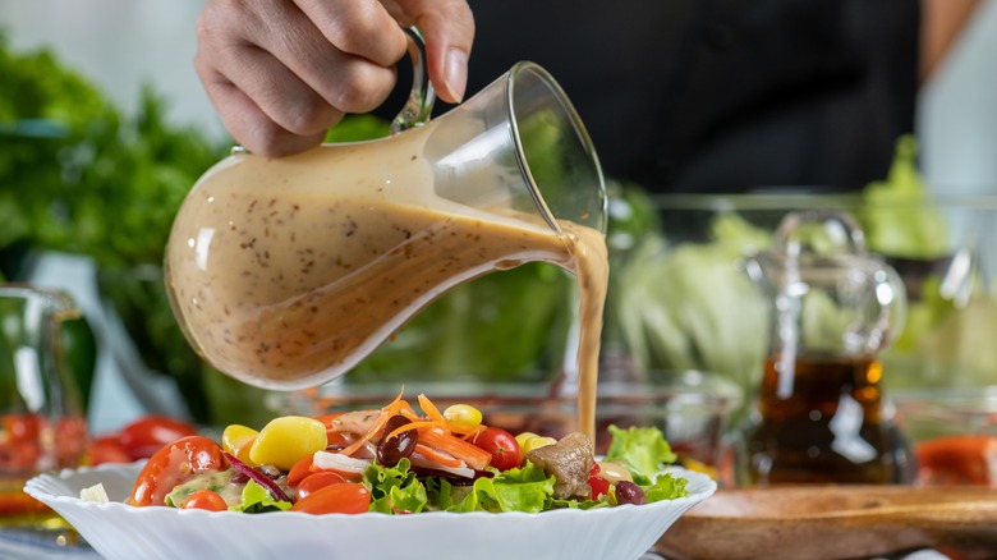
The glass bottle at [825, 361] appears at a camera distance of 1.005 m.
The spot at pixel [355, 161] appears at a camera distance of 0.818 m.
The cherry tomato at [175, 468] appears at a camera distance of 0.752 m.
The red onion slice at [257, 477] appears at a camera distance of 0.730 m.
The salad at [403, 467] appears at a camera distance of 0.724 m.
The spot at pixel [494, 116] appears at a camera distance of 0.788 m.
